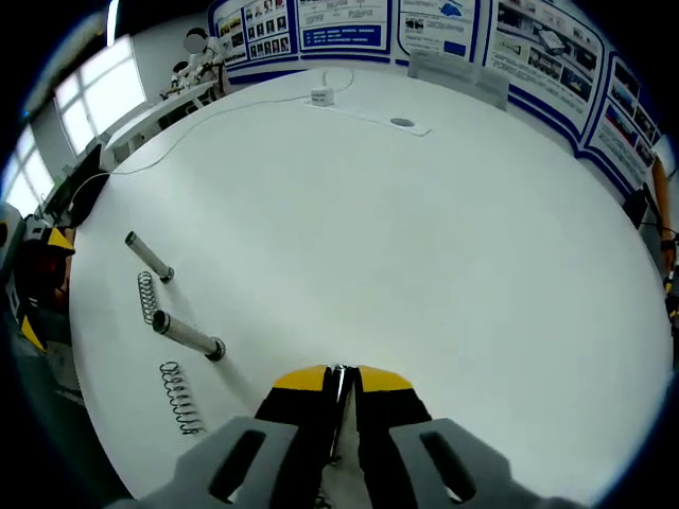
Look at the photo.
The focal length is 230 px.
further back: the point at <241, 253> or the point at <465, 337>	point at <241, 253>
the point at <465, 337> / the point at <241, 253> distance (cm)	18.1
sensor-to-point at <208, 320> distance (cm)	13.8
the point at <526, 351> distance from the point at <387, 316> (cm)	11.9
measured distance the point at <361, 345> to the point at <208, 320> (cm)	11.0
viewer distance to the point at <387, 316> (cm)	14.1
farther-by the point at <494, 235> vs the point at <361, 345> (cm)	4.8
